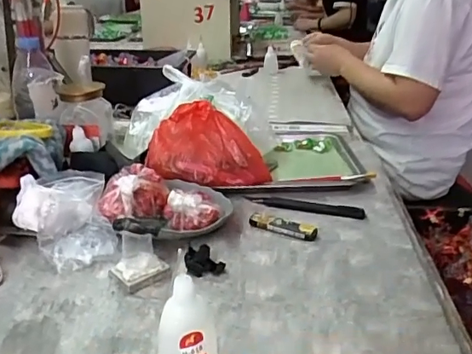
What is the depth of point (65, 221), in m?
0.528
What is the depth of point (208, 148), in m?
0.623
